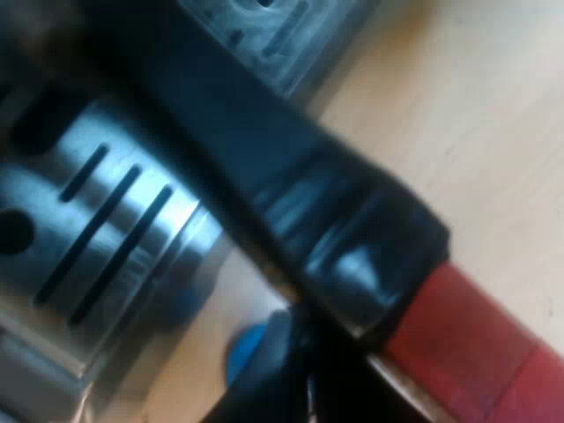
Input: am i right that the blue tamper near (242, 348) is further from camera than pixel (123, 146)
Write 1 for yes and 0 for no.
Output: 1
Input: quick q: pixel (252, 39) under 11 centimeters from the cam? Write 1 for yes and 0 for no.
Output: 0
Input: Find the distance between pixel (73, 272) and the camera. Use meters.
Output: It's 0.215 meters away.
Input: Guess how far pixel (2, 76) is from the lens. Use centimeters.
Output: It's 22.5 centimeters away.
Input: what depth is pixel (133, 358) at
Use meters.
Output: 0.230 meters, roughly.
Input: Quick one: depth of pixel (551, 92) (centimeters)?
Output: It's 33.1 centimeters away.
